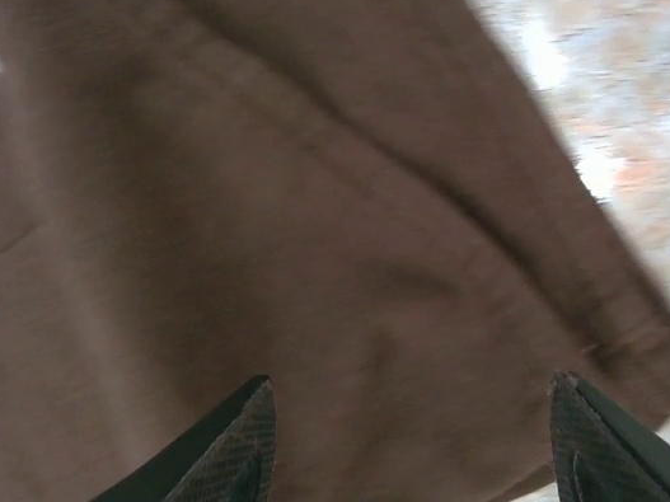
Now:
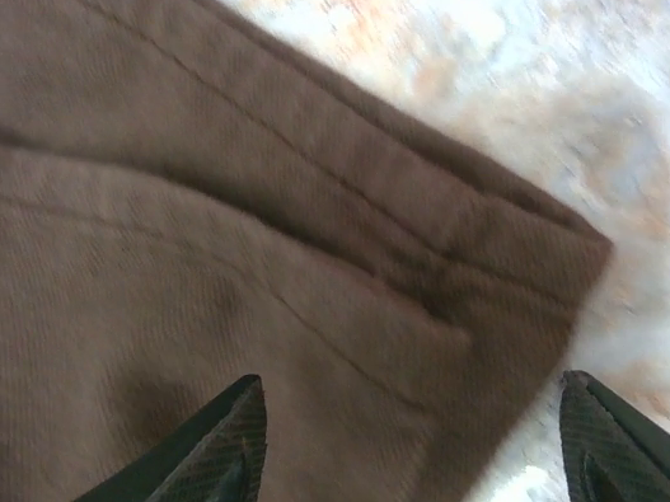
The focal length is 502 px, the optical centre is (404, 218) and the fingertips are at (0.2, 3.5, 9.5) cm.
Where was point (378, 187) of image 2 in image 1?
[604, 292]
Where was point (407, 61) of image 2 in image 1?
[647, 214]
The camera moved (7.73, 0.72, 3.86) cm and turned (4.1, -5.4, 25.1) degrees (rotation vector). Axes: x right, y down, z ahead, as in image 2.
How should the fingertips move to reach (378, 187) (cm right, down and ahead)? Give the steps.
In image 1: (604, 292)
Lens distortion: small
Corrected for the turn = (604, 292) rotated by (-4.1, 5.4, -25.1) degrees = (683, 224)
Shift in x = 683 − 378 = 305 px
Pixels from centre = 683 − 404 = 279 px
Depth = (focal length × move right − pixels from centre × move ahead) / shift = (502 × 7.73 − 279 × 3.86) / 305 = (3880.46 − 1076.94) / 305 = 2803.52 / 305 = 9.2 cm
Right of the camera = (x − centre x) × depth / focal length = (378 − 404) × 9.2 / 502 = -0.5 cm
Down from the camera = (y − centre y) × depth / focal length = (187 − 218) × 9.2 / 502 = -0.6 cm
From the fingertips = (right, down, depth) − fingertips = (-0.5, -0.6, 9.2) − (0.2, 3.5, 9.5) = (-0.7, -4.1, -0.3) cm
Between the fingers? no
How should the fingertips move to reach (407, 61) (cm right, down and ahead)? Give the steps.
In image 1: (647, 214)
Lens distortion: small
Corrected for the turn = (647, 214) rotated by (-4.1, 5.4, -25.1) degrees = (687, 132)
Shift in x = 687 − 407 = 280 px
Pixels from centre = 687 − 404 = 283 px
Depth = (focal length × move right − pixels from centre × move ahead) / shift = (502 × 7.73 − 283 × 3.86) / 280 = (3880.46 − 1092.38) / 280 = 2788.08 / 280 = 10.0 cm
Right of the camera = (x − centre x) × depth / focal length = (407 − 404) × 10.0 / 502 = 0.1 cm
Down from the camera = (y − centre y) × depth / focal length = (61 − 218) × 10.0 / 502 = -3.1 cm
From the fingertips = (right, down, depth) − fingertips = (0.1, -3.1, 10.0) − (0.2, 3.5, 9.5) = (-0.1, -6.6, 0.5) cm
Between the fingers? no
